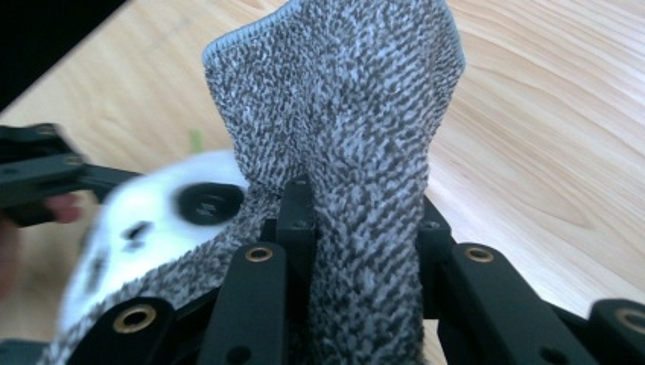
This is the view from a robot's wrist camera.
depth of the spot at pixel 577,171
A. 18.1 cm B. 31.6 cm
A
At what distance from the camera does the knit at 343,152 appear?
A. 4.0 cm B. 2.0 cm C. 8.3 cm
C
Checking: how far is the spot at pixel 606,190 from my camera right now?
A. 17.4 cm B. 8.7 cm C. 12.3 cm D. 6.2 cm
A
